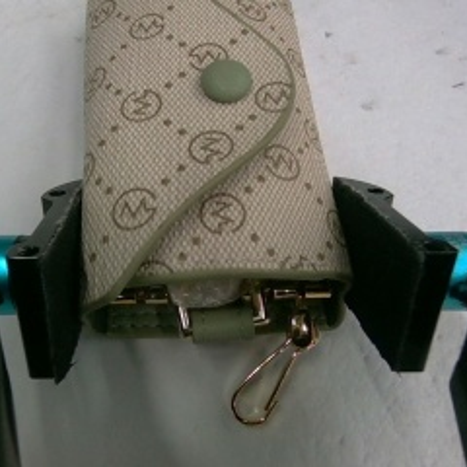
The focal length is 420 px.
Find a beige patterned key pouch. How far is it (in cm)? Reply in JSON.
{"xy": [211, 230], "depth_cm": 7.5}
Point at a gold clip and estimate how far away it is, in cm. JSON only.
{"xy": [304, 333], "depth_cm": 9.0}
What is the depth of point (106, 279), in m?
0.074
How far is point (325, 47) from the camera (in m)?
0.138
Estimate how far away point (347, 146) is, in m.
0.121
